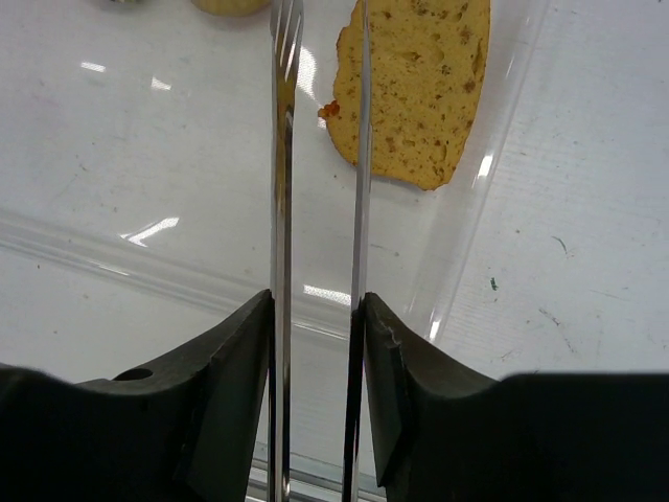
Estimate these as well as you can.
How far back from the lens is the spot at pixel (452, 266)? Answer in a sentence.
Seen from the camera, the spot at pixel (452, 266) lies at a depth of 25.1 cm.
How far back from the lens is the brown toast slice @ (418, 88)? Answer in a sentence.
Seen from the camera, the brown toast slice @ (418, 88) lies at a depth of 21.0 cm.
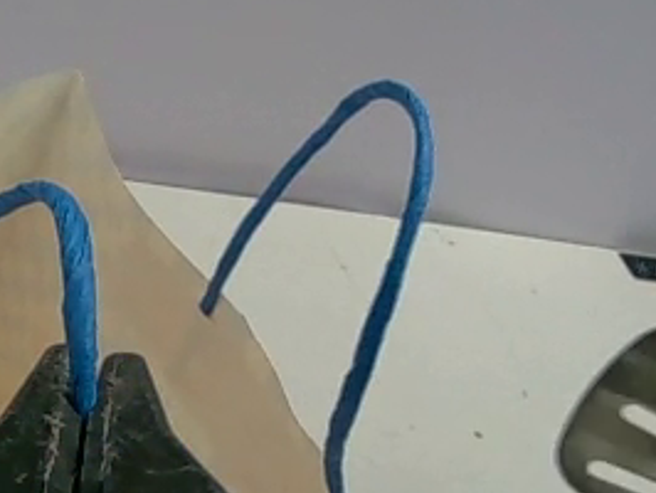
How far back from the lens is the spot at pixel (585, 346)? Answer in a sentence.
Seen from the camera, the spot at pixel (585, 346) lies at a depth of 86.0 cm.
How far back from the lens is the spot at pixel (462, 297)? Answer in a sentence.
Seen from the camera, the spot at pixel (462, 297) lies at a depth of 82.7 cm.
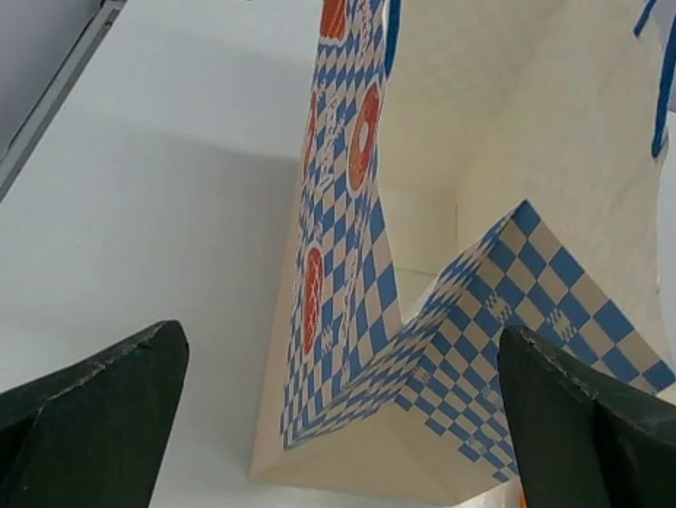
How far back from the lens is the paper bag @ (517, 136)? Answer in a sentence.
Seen from the camera, the paper bag @ (517, 136) lies at a depth of 40.6 cm.
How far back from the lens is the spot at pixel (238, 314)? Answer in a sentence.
Seen from the camera, the spot at pixel (238, 314) lies at a depth of 45.0 cm.
